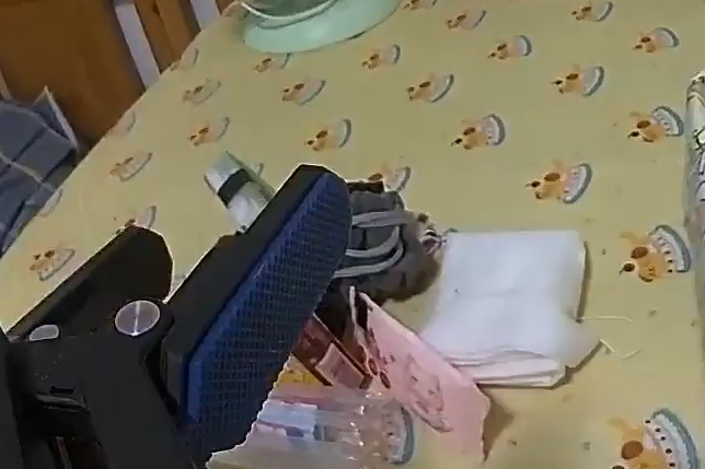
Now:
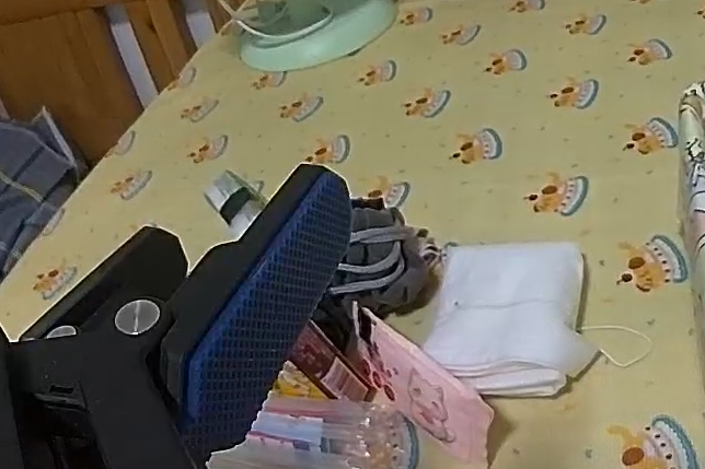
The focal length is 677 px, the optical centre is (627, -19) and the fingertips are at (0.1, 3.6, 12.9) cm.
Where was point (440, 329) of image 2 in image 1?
[439, 317]
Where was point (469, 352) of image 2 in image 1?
[467, 341]
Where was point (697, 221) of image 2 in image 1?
[704, 211]
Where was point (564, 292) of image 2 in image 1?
[565, 281]
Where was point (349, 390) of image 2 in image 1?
[345, 377]
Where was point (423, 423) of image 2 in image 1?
[418, 412]
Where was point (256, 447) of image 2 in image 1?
[251, 437]
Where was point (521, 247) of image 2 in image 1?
[523, 234]
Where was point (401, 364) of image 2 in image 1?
[398, 351]
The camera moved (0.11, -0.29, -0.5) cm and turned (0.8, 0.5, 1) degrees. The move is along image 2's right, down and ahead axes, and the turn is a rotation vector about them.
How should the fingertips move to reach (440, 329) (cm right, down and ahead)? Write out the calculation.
Same point in image 1: (439, 317)
Lens distortion: too large to triangulate
Depth ≈ 27.5 cm
Right of the camera ≈ -8.7 cm
Down from the camera ≈ 16.1 cm
Offset = (right, down, depth) - fingertips = (-8.7, 16.1, 27.5) - (0.1, 3.6, 12.9) = (-8.8, 12.5, 14.6) cm
Between the fingers? no
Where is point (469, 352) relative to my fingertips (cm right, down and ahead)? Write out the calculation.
Same point in image 1: (467, 341)
Lens distortion: too large to triangulate
Depth ≈ 25.8 cm
Right of the camera ≈ -7.0 cm
Down from the camera ≈ 16.2 cm
Offset = (right, down, depth) - fingertips = (-7.0, 16.2, 25.8) - (0.1, 3.6, 12.9) = (-7.1, 12.6, 12.9) cm
Between the fingers? no
